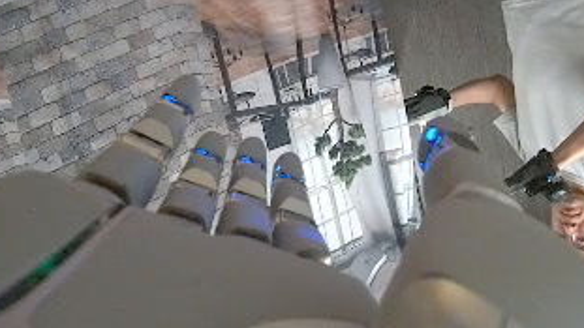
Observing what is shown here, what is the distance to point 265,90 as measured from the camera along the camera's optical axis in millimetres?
745

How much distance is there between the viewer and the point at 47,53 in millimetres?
483

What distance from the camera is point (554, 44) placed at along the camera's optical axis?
104.7 cm

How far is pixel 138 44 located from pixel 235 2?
0.196 metres

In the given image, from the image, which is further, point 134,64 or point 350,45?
point 350,45

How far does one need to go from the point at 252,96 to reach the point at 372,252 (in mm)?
482

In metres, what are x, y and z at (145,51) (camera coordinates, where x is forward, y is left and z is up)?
(0.580, 0.197, 0.144)

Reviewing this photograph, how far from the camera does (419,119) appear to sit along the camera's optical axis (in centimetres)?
108.2

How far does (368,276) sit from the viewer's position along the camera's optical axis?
975mm

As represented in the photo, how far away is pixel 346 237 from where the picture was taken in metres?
0.920

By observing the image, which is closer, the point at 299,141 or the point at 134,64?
the point at 134,64

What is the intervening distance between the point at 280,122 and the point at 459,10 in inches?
52.21

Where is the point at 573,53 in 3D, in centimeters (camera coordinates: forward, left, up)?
(102.4, -74.8, 27.1)

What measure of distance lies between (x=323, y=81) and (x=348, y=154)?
167mm

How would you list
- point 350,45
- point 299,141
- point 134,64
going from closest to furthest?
point 134,64 < point 299,141 < point 350,45

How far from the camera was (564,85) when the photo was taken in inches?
41.25

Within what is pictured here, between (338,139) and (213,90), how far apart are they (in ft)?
1.115

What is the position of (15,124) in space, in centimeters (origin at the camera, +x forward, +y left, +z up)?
(46.0, 28.4, 4.0)

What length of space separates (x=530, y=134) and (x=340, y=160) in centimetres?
63.8

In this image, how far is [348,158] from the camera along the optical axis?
929mm

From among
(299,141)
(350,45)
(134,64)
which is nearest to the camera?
(134,64)

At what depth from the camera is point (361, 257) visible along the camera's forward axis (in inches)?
37.53
